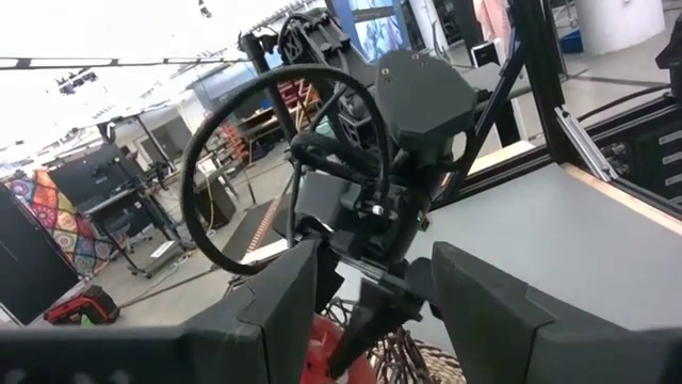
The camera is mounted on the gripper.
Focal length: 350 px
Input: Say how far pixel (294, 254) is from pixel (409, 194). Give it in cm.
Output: ~17.1 centimeters
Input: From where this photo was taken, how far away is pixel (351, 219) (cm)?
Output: ~22.2 centimeters
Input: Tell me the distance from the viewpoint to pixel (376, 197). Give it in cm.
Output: ~22.2 centimeters
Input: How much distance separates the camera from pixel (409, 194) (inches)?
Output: ~9.9 inches
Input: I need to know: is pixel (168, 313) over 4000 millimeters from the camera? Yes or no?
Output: No
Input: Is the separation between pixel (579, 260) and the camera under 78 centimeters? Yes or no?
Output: Yes
